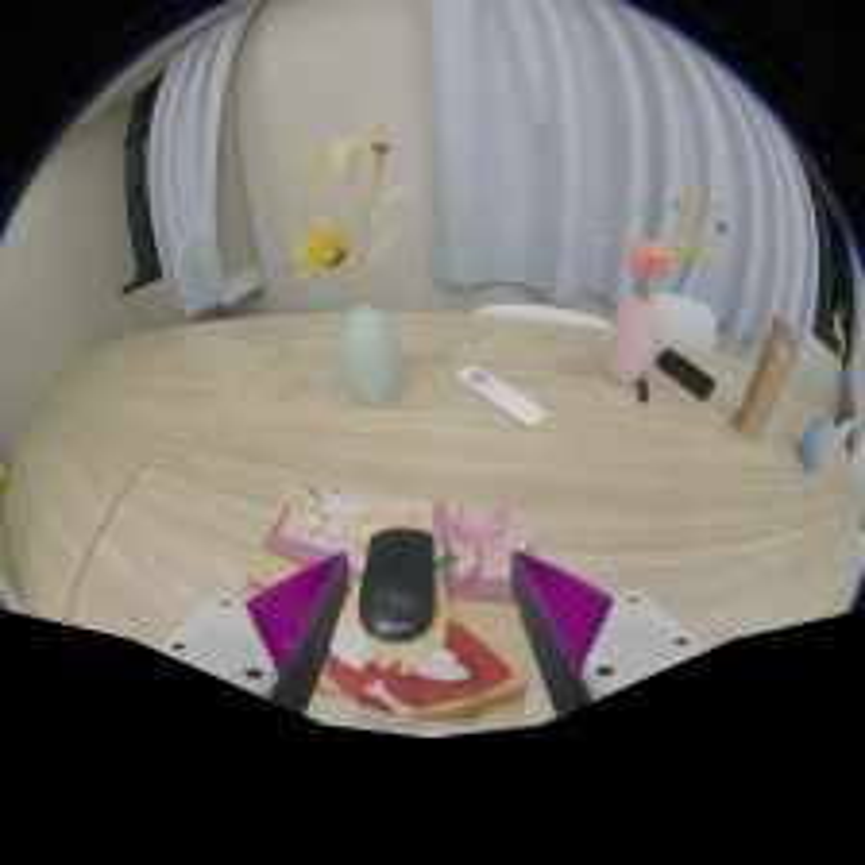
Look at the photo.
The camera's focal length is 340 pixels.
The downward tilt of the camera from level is 43°.
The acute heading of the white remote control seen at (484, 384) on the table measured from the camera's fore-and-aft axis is 35°.
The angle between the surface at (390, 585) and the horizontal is 9°.
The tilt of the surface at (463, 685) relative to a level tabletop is 0°.
